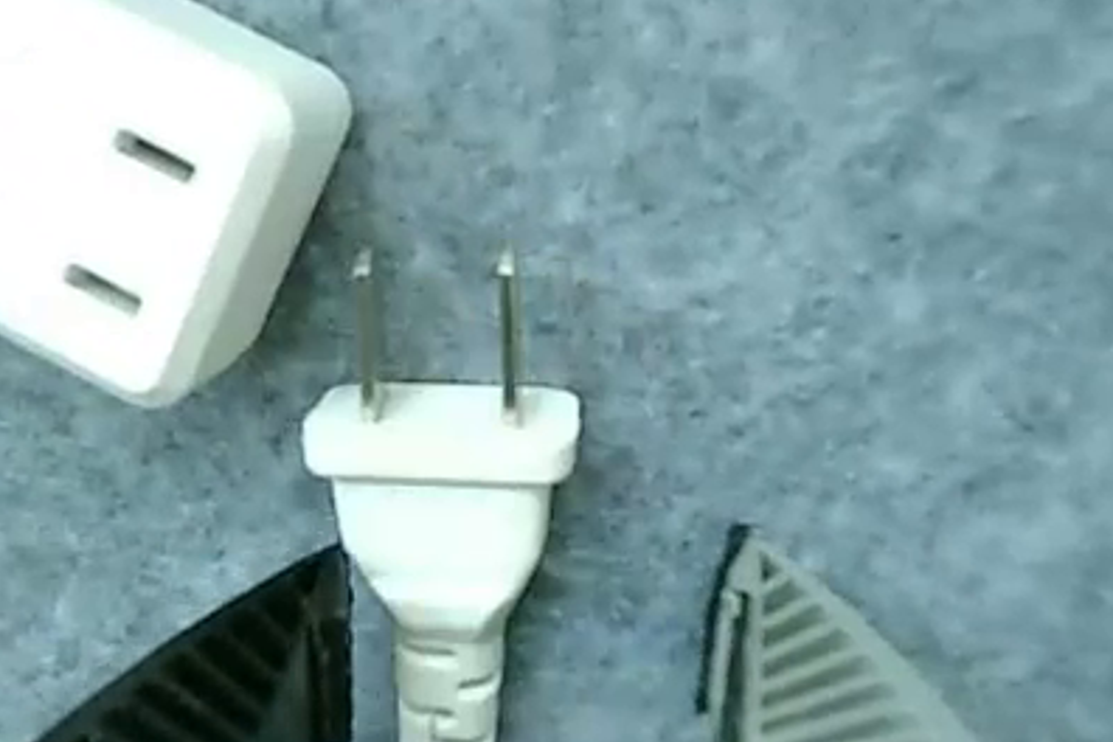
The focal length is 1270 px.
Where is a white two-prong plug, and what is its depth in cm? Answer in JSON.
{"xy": [445, 470], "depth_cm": 11.5}
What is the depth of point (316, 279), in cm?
12.1
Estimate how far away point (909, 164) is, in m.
0.107
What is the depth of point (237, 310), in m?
0.107
